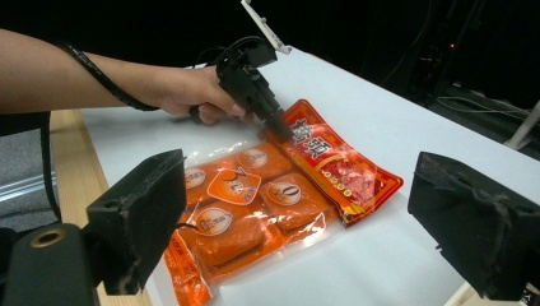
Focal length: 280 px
Looking at this photo, what's the depth of the red pack at (338, 167)? It may not be in the frame, in which case answer "N/A". -> 33.7 cm from the camera.
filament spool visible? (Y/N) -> N.
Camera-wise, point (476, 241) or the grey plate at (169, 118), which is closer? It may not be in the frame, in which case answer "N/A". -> N/A
Roughly how far is point (89, 64) from the orange pack at (234, 217) in the actual scene? It may not be in the frame, in which case answer "N/A". -> About 26.2 cm apart.
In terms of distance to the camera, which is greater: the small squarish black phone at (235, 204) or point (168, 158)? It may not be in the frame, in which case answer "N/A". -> N/A
Could you work out the distance between point (288, 131) and point (310, 38)? -> 145.3 cm
